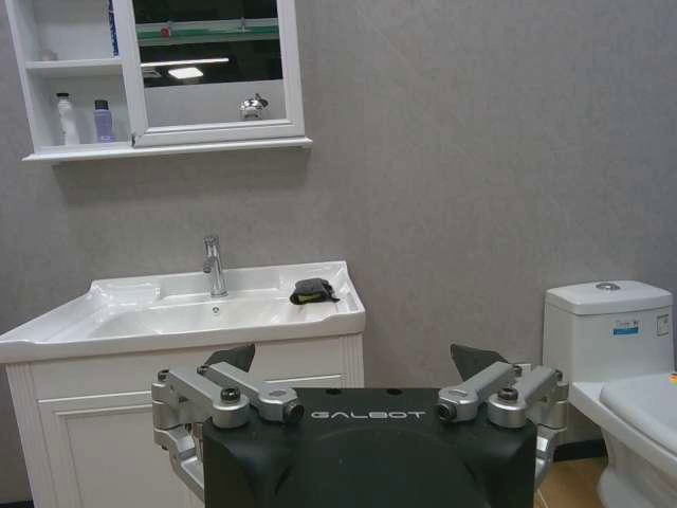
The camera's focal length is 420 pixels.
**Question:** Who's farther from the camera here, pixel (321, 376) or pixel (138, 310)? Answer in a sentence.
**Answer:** I think pixel (138, 310).

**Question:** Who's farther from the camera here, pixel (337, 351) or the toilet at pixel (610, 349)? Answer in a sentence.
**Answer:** I think the toilet at pixel (610, 349).

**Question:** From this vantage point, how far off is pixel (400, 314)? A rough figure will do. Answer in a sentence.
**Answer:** I'd estimate 1.4m.

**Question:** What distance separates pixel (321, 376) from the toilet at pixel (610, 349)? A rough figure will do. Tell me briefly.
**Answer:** About 1.0m.

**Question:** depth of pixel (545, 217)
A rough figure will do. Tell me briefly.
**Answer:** Roughly 1.4m.

